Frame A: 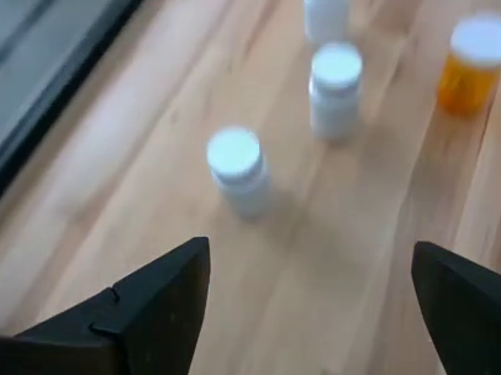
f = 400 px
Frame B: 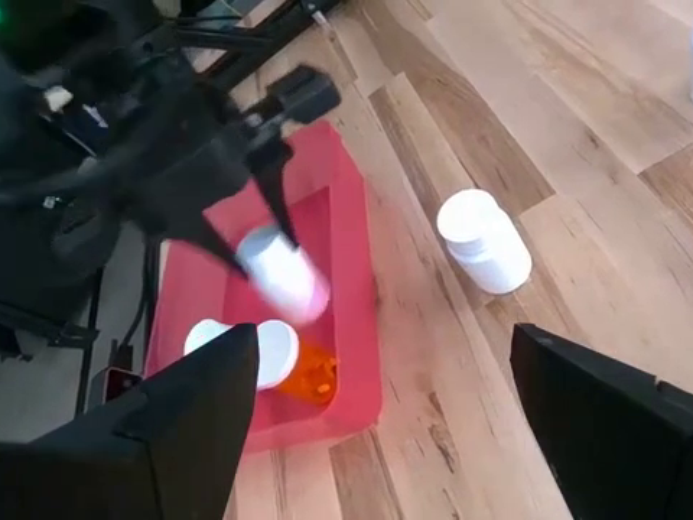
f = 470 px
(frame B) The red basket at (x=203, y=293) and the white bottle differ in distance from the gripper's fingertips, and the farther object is the red basket.
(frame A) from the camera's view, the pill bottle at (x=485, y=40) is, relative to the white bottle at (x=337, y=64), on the right.
